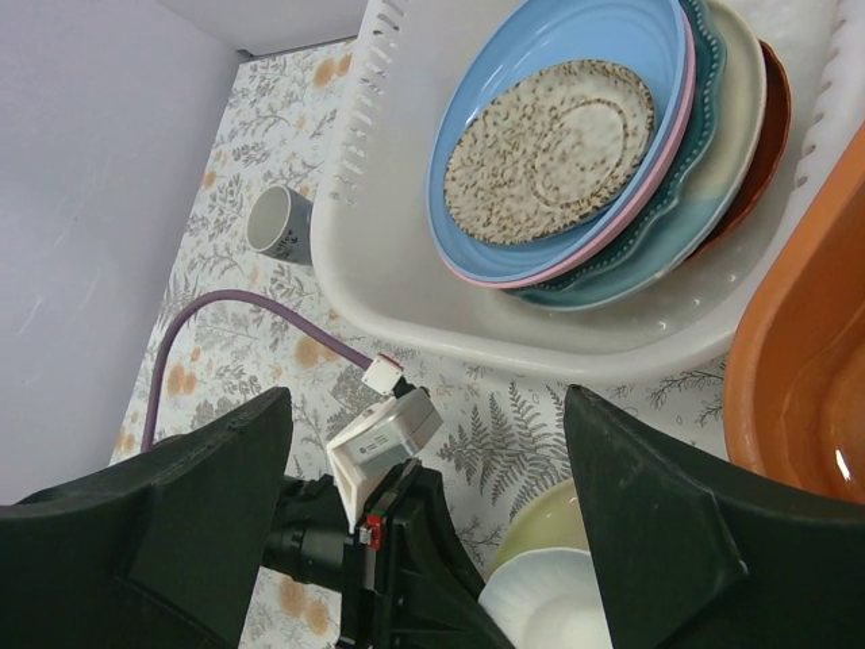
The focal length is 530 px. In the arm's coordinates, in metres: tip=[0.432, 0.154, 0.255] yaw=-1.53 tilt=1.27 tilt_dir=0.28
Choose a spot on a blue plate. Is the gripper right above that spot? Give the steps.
Blue plate: at (638, 34)
Spot straight below the gripper: (663, 455)
Gap right in the picture ~ 0.044 m, after correcting for the viewing angle (in raw pixels, the point is left of the landing spot)
Gap up in the picture ~ 0.217 m
Picture right, in the arm's axes = (cos(yaw), sin(yaw)) = (cos(-1.53), sin(-1.53)) = (0.041, -0.999)
Picture up, in the arm's axes = (-sin(yaw), cos(yaw)) = (0.999, 0.041)
Move = gap right * picture right + gap up * picture up = 0.044 * (0.041, -0.999) + 0.217 * (0.999, 0.041) = (0.219, -0.035) m
Goal = tip + move = (0.432, 0.154) + (0.219, -0.035) = (0.651, 0.119) m
Length of the move = sqrt(0.219**2 + (-0.035)**2) = 0.222 m
Lined up (within 0.02 m)? 0.222 >= 0.02, so no
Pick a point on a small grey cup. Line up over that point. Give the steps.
Small grey cup: at (277, 223)
Spot straight below the gripper: (663, 455)
Gap right in the picture ~ -0.299 m
Gap up in the picture ~ 0.223 m
Picture right, in the arm's axes = (cos(yaw), sin(yaw)) = (cos(-1.53), sin(-1.53)) = (0.041, -0.999)
Picture up, in the arm's axes = (-sin(yaw), cos(yaw)) = (0.999, 0.041)
Move = gap right * picture right + gap up * picture up = -0.299 * (0.041, -0.999) + 0.223 * (0.999, 0.041) = (0.211, 0.308) m
Goal = tip + move = (0.432, 0.154) + (0.211, 0.308) = (0.643, 0.462) m
Length of the move = sqrt(0.211**2 + 0.308**2) = 0.373 m
Already lined up (within 0.02 m)? 0.373 >= 0.02, so no
